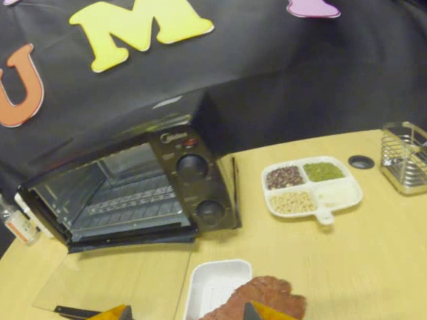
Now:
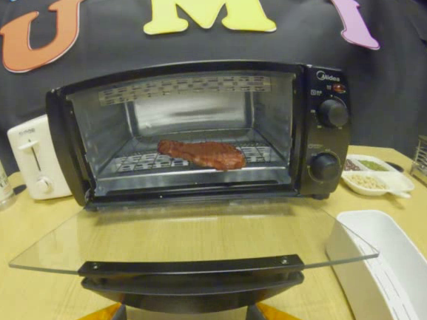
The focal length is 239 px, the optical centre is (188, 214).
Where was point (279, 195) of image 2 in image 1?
[188, 234]
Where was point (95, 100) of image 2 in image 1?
[54, 177]
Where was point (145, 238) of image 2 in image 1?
[100, 270]
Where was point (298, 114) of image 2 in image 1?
[166, 176]
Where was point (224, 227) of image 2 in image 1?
[143, 263]
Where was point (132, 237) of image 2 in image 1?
[95, 269]
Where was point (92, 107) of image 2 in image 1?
[54, 181]
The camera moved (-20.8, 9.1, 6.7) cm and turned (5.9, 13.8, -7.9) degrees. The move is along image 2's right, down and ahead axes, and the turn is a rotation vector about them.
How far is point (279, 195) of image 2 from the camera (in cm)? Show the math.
Same point in image 1: (188, 234)
Lens distortion: too large to triangulate
Depth by eye ≈ 26.9 cm
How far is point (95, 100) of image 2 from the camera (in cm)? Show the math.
Same point in image 1: (54, 177)
Lens distortion: too large to triangulate
Depth by eye ≈ 28.0 cm
